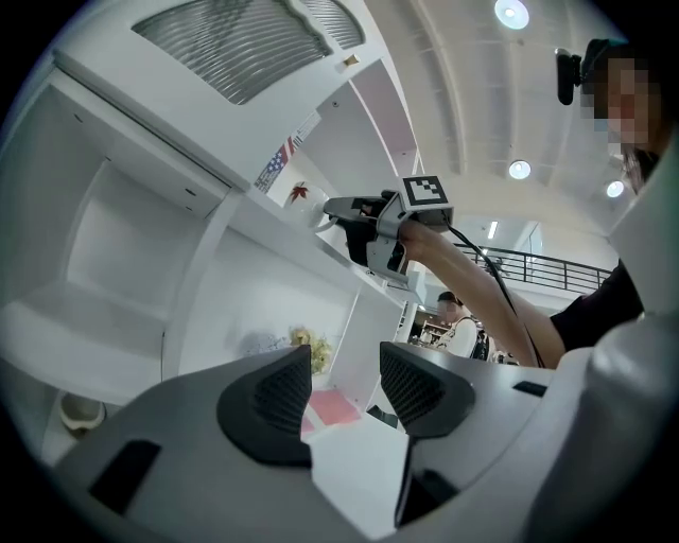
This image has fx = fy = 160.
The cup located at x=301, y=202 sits 25.8 cm from the camera.
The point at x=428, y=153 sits 400.1 cm from the camera.
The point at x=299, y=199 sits 25.8 cm from the camera.
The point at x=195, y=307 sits 28.8 cm from the camera.
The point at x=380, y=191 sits 50.2 cm from the camera.
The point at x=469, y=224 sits 478.8 cm from the camera.
